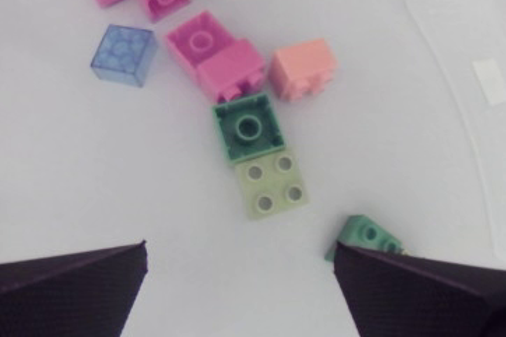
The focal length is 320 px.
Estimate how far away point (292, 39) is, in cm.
19.7
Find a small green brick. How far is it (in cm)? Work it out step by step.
Pixel: (246, 118)
Opposite edges: (239, 99), (257, 155)
Size in pixels = √((257 - 239)² + (155 - 99)²) = 59 px
True size ≈ 3.1 cm
Distance from the camera = focal length · true size / size in pixels = 320 · 3.1 / 59 = 16.8 cm
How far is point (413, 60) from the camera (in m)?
0.203
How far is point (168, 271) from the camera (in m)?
0.170
